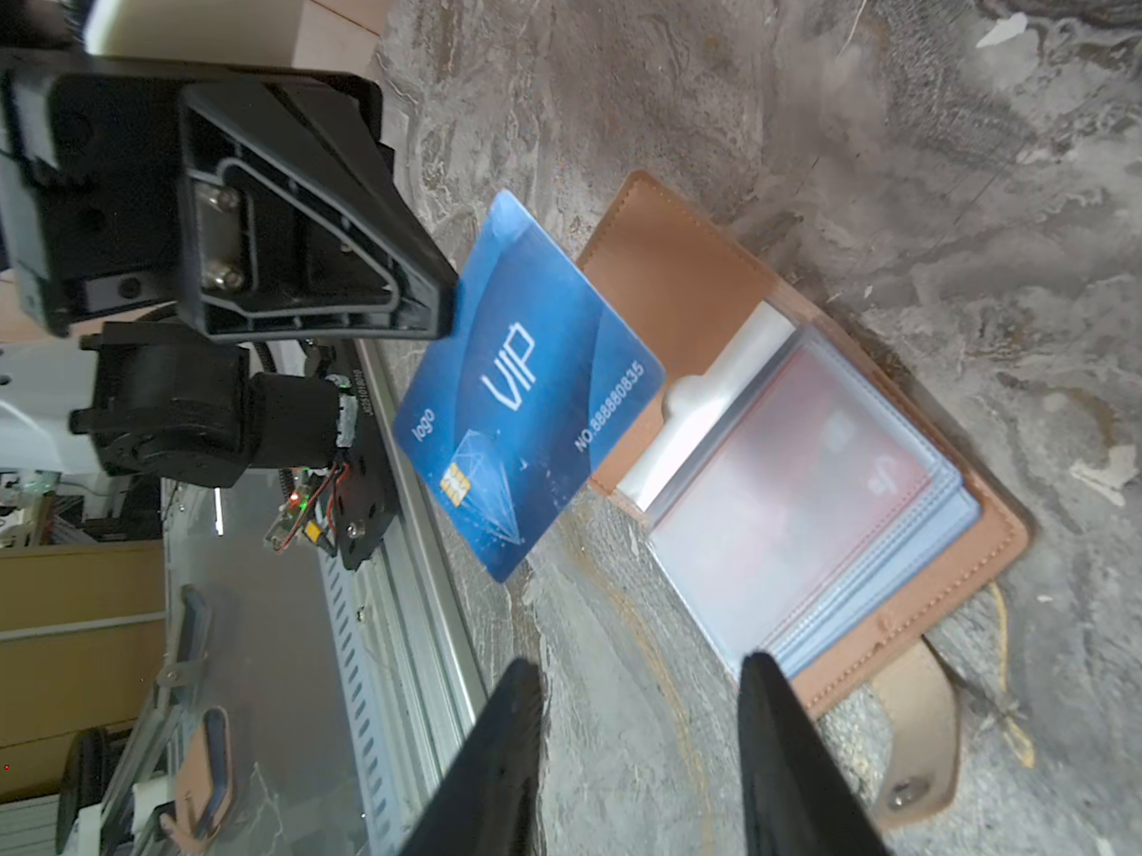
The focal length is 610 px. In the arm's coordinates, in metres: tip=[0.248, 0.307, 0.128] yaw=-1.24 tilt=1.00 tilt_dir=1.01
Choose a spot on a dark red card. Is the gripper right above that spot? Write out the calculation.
Dark red card: at (803, 505)
Where the gripper would land: (897, 606)
Offset right in the picture ~ -0.024 m
Offset up in the picture ~ 0.026 m
Picture right, in the arm's axes = (cos(yaw), sin(yaw)) = (cos(-1.24), sin(-1.24)) = (0.325, -0.946)
Picture up, in the arm's axes = (-sin(yaw), cos(yaw)) = (0.946, 0.325)
Move = offset right * picture right + offset up * picture up = -0.024 * (0.325, -0.946) + 0.026 * (0.946, 0.325) = (0.017, 0.031) m
New position = tip + move = (0.248, 0.307) + (0.017, 0.031) = (0.265, 0.338) m
Length of the move = sqrt(0.017**2 + 0.031**2) = 0.035 m
Lined up (within 0.02 m)? 0.035 >= 0.02, so no
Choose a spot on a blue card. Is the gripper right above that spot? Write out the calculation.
Blue card: at (530, 383)
Where the gripper would land: (897, 606)
Offset right in the picture ~ -0.040 m
Offset up in the picture ~ 0.052 m
Picture right, in the arm's axes = (cos(yaw), sin(yaw)) = (cos(-1.24), sin(-1.24)) = (0.325, -0.946)
Picture up, in the arm's axes = (-sin(yaw), cos(yaw)) = (0.946, 0.325)
Move = offset right * picture right + offset up * picture up = -0.040 * (0.325, -0.946) + 0.052 * (0.946, 0.325) = (0.036, 0.055) m
New position = tip + move = (0.248, 0.307) + (0.036, 0.055) = (0.284, 0.362) m
Length of the move = sqrt(0.036**2 + 0.055**2) = 0.066 m
Lined up (within 0.02 m)? 0.066 >= 0.02, so no
